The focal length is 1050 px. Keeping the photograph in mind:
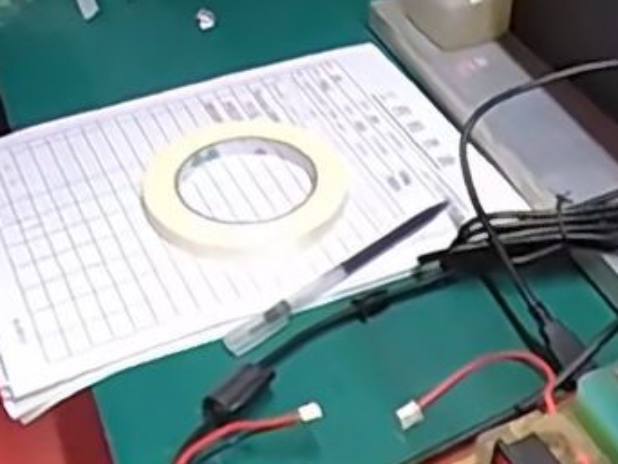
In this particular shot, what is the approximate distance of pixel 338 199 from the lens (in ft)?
1.893

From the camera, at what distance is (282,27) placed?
835 millimetres

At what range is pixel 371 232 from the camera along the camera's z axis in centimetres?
56.3

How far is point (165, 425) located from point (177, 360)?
0.151ft

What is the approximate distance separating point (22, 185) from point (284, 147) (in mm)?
148

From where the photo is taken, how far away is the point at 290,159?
0.608m

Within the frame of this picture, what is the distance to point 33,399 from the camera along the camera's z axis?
500 millimetres

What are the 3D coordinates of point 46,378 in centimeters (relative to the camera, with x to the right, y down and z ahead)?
(-12.2, 6.8, 50.0)

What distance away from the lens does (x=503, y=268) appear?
53.3cm

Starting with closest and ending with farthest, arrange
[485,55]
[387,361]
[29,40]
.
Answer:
[387,361] → [485,55] → [29,40]

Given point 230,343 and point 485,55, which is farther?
point 485,55

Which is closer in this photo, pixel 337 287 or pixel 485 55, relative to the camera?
pixel 337 287

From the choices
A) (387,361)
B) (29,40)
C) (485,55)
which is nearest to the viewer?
(387,361)

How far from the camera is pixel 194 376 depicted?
527 millimetres

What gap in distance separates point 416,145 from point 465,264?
0.378ft

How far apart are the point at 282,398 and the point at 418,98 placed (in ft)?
0.794

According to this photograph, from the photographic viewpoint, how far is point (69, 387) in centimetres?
50.2

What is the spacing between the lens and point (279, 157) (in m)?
0.610

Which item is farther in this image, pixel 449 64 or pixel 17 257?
pixel 449 64

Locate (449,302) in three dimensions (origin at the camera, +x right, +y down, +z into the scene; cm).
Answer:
(7.2, 3.6, 53.9)

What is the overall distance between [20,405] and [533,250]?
0.260m

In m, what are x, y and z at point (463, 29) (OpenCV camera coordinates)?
(0.100, -0.131, 0.669)

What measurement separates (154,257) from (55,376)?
85mm
